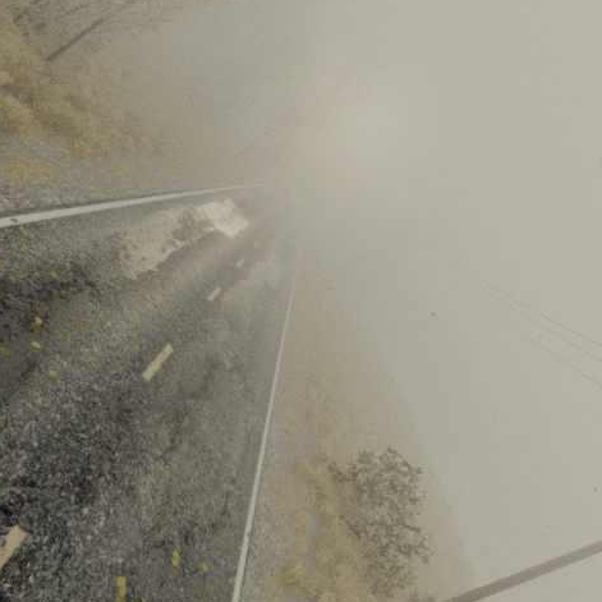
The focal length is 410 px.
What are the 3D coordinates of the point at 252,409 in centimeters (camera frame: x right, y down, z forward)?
(-129, 298, 1154)

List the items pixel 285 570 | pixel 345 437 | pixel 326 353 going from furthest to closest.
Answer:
pixel 326 353
pixel 345 437
pixel 285 570

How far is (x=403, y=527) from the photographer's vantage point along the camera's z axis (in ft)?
40.9

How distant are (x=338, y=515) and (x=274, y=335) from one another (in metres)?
7.30

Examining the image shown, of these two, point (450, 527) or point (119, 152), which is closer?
point (119, 152)

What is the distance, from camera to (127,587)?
5559 millimetres

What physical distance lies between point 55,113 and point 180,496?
387 inches

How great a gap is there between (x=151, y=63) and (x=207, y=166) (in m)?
8.84

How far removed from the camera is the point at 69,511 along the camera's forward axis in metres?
5.46

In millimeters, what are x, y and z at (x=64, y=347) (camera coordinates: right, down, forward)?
(-3757, 724, 6947)

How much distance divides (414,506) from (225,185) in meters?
20.9

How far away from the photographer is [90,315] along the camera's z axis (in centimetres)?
792

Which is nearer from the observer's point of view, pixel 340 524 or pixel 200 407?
pixel 200 407

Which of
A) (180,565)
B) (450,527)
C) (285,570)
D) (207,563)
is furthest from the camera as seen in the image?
(450,527)

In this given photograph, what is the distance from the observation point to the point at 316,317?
26.6 meters

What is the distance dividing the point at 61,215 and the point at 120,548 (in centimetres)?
668

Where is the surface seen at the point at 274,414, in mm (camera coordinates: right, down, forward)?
(-788, 3530, 12990)

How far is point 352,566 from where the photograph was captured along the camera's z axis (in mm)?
11263

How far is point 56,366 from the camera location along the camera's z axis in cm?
660

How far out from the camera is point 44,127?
10.8m

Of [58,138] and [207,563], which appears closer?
[207,563]
